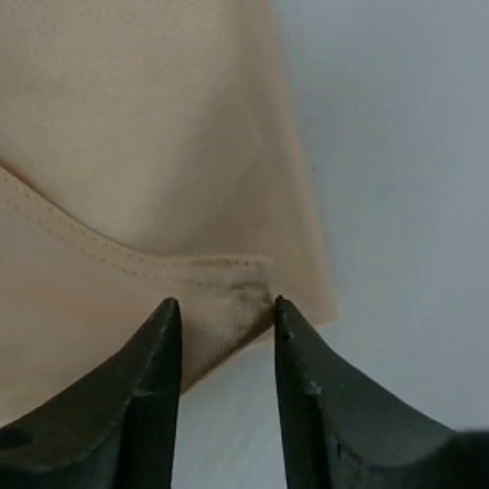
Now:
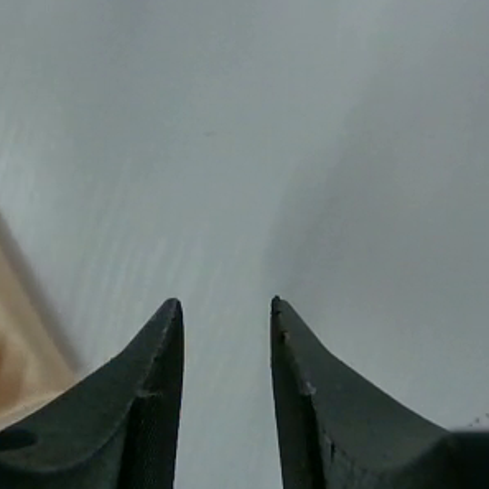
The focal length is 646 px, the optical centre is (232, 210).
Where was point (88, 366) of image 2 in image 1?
[343, 291]
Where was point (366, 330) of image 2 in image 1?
out of view
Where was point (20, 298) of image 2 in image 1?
[296, 199]
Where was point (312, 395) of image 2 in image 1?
on the gripper
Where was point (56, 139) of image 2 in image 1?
[376, 24]
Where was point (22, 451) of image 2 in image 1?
on the gripper
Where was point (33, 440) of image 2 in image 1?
on the gripper
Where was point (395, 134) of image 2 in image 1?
out of view
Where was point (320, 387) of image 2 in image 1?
on the gripper
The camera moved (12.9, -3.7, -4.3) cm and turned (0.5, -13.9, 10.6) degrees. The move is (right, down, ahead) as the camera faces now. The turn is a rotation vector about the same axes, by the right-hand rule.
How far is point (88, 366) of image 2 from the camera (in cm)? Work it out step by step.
In image 1: (343, 291)
Lens distortion: small
Without the rotation = (343, 291) rotated by (-0.5, 13.9, -10.6) degrees = (529, 264)
Disparity in x = 529 - 88 = 441 px
Pixels from centre = 529 - 232 = 297 px
Depth = (focal length · move right - pixels from centre · move ahead) / disparity = (646 · 12.9 - 297 · (-4.3)) / 441 = (8333.4 - (-1277.1)) / 441 = 9610.5 / 441 = 21.8 cm
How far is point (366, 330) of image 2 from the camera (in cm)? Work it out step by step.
In image 1: out of view, so can't triangulate
Depth by eye ≈ 22.0 cm
